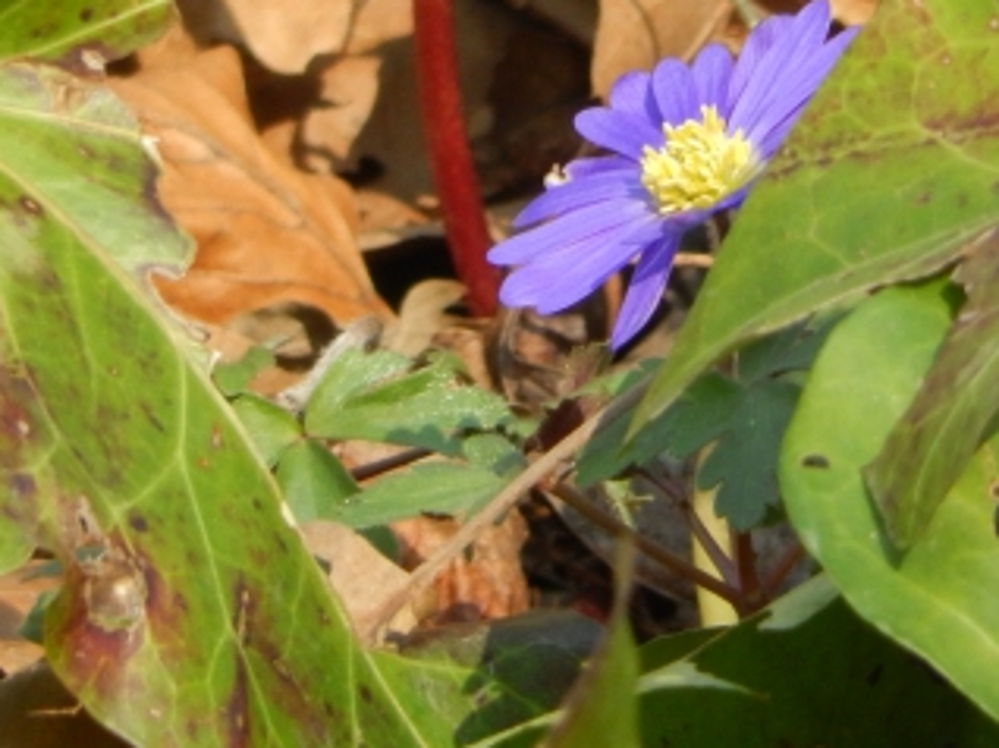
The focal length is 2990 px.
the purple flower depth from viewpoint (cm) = 27
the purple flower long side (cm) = 4
